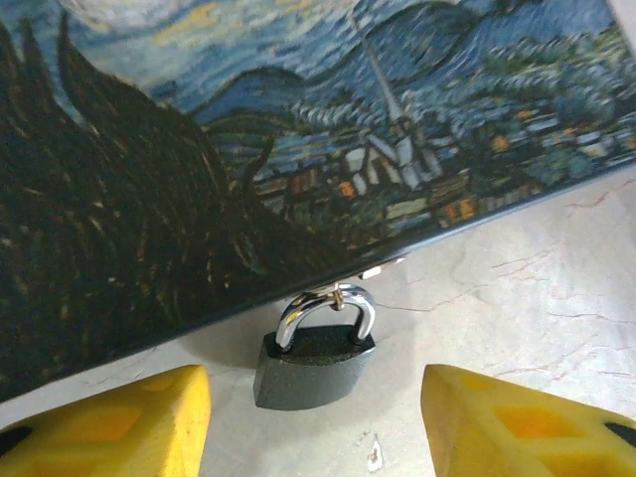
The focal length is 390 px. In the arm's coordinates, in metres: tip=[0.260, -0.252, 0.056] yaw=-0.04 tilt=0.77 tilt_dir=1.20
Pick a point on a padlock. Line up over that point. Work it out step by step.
Padlock: at (313, 363)
Spot straight below the gripper: (299, 382)
Offset right in the picture ≈ 0.002 m
Offset up in the picture ≈ 0.005 m
Picture right, in the arm's axes = (cos(yaw), sin(yaw)) = (cos(-0.04), sin(-0.04)) = (0.999, -0.040)
Picture up, in the arm's axes = (-sin(yaw), cos(yaw)) = (0.040, 0.999)
Move = offset right × picture right + offset up × picture up = 0.002 × (0.999, -0.040) + 0.005 × (0.040, 0.999) = (0.002, 0.005) m
New position = tip + move = (0.260, -0.252) + (0.002, 0.005) = (0.262, -0.247) m
Distance to move = √(0.002² + 0.005²) = 0.005 m
Already lined up (within 0.02 m)? 0.005 < 0.02, so yes
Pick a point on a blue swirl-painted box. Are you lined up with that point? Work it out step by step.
Blue swirl-painted box: at (299, 119)
Spot straight below the gripper: (299, 382)
Offset right in the picture ≈ -0.015 m
Offset up in the picture ≈ 0.046 m
Picture right, in the arm's axes = (cos(yaw), sin(yaw)) = (cos(-0.04), sin(-0.04)) = (0.999, -0.040)
Picture up, in the arm's axes = (-sin(yaw), cos(yaw)) = (0.040, 0.999)
Move = offset right × picture right + offset up × picture up = -0.015 × (0.999, -0.040) + 0.046 × (0.040, 0.999) = (-0.013, 0.047) m
New position = tip + move = (0.260, -0.252) + (-0.013, 0.047) = (0.247, -0.205) m
Distance to move = √((-0.013)² + 0.047²) = 0.049 m
Lined up (within 0.02 m)? 0.049 ≥ 0.02, so no
